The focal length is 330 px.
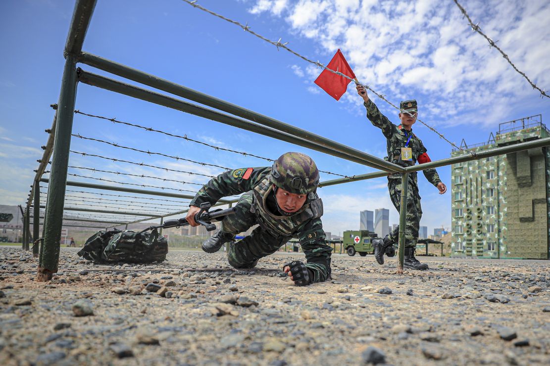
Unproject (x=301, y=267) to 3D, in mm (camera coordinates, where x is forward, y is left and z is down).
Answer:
(2510, -200, 647)

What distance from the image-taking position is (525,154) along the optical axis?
28.1m

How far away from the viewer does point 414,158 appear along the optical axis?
191 inches

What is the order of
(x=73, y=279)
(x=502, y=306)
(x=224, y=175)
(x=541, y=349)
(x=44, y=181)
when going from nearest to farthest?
1. (x=541, y=349)
2. (x=502, y=306)
3. (x=73, y=279)
4. (x=224, y=175)
5. (x=44, y=181)

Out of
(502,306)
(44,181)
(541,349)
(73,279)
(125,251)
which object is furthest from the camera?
(44,181)

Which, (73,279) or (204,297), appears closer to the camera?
(204,297)

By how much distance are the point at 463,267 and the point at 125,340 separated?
20.0ft

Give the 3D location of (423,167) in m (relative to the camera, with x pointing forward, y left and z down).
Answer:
(4.05, -1.82, -0.19)

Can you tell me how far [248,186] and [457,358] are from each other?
2.34 m

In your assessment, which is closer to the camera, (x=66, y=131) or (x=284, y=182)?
(x=66, y=131)

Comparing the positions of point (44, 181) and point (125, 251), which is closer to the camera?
point (125, 251)

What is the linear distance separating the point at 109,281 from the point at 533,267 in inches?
304

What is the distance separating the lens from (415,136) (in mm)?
4922

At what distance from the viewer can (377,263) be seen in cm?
676

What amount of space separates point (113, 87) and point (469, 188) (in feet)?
123

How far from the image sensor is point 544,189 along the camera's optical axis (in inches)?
1065

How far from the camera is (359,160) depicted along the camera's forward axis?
3965mm

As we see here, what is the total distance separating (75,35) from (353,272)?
3.65 metres

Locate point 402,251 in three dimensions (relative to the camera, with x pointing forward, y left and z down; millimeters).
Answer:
(4027, -1561, 832)

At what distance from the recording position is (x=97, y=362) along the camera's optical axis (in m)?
0.96

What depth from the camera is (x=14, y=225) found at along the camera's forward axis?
28391mm

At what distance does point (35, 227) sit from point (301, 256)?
8384 millimetres

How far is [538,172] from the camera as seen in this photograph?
27562 mm
